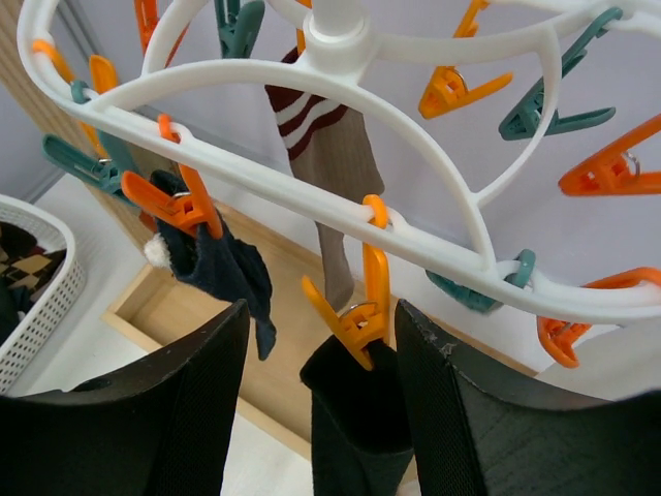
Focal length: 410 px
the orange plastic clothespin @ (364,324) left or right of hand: Right.
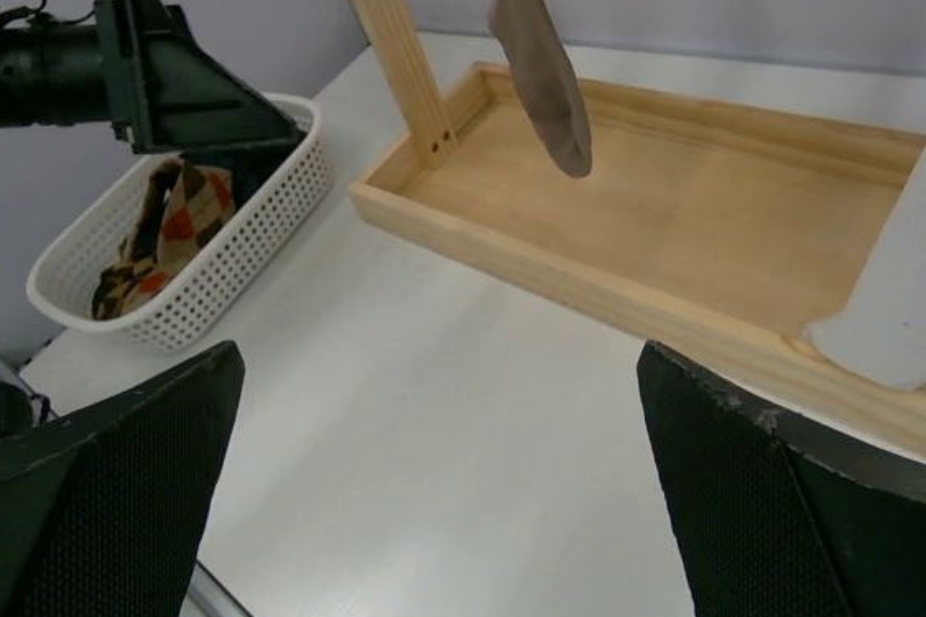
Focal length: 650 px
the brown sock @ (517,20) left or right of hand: Right.
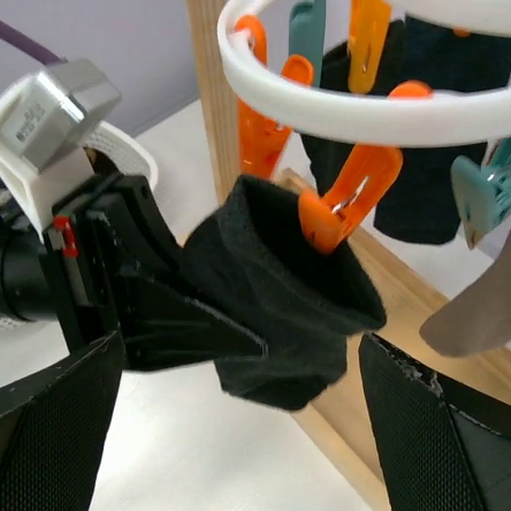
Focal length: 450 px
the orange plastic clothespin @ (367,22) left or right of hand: Right.
